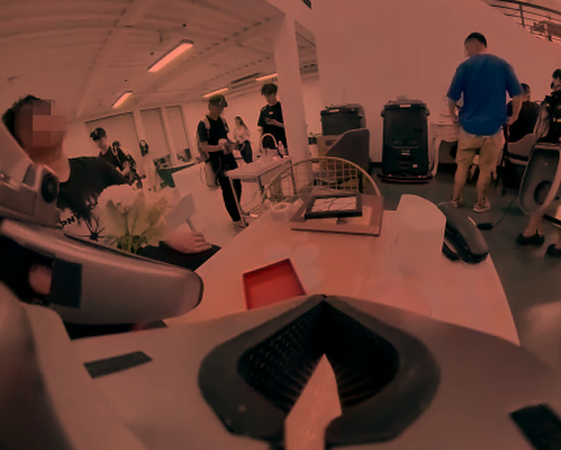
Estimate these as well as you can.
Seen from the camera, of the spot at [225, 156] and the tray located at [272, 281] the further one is the spot at [225, 156].
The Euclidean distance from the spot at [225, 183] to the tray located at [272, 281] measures 7 ft.
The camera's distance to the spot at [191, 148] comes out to 17 ft.
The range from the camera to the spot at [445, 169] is 7 ft.
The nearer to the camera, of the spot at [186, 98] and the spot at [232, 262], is the spot at [232, 262].
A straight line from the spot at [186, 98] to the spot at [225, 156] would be 13 ft long.
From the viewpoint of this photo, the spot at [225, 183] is 8 ft away.
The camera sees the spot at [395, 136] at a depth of 7 ft.
